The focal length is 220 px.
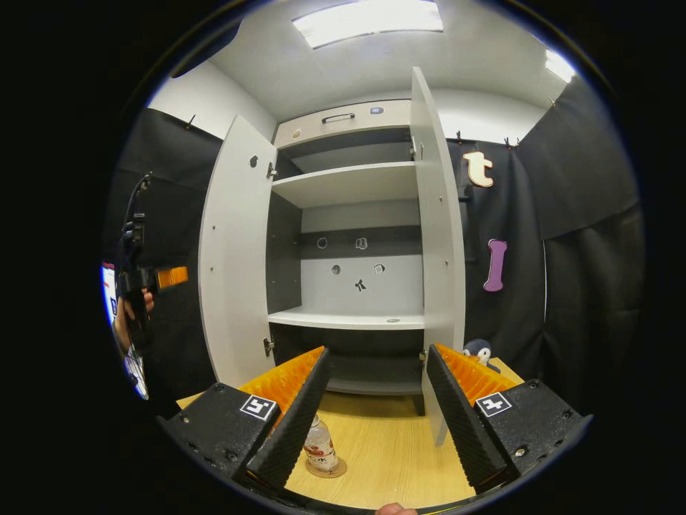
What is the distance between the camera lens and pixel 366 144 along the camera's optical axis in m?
0.660

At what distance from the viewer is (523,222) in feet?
2.796

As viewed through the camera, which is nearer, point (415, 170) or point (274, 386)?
point (274, 386)

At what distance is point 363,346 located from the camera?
2.608 feet

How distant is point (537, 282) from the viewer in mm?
798

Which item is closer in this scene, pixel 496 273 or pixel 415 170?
pixel 415 170

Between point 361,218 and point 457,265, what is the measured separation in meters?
0.678

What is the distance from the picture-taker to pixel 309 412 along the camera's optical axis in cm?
8.3

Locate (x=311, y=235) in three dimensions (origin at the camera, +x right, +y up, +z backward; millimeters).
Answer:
(-138, 109, -944)

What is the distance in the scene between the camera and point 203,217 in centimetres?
38.1

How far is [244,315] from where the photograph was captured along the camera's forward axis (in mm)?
514

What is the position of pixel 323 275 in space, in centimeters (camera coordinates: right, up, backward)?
(-8.4, -8.3, -91.6)

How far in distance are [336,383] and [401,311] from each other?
1.332 feet

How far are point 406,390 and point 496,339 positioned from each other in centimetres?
78.3

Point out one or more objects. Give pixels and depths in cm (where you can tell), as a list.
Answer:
- clear bottle (319, 443)
- round coaster (336, 470)
- penguin toy (481, 352): 46.4 cm
- white cabinet (351, 318)

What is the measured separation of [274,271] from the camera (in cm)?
70.8

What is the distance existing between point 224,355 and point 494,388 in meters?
0.523

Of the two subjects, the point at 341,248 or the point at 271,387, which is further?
the point at 341,248
